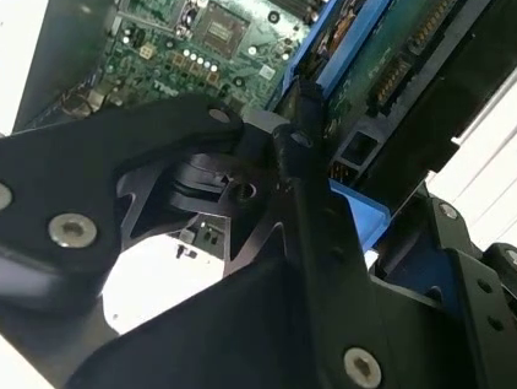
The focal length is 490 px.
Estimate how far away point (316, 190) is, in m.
0.100
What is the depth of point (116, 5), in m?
0.439
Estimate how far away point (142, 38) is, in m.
0.466
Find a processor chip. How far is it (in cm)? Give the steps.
Pixel: (222, 30)
Edge pixels: (201, 19), (241, 42)
Size in pixels = √((241 − 201)² + (42 − 19)²) = 46 px
Actual size ≈ 4.2 cm
Depth = focal length × actual size ÷ size in pixels = 490 × 4.2 ÷ 46 = 44.7 cm
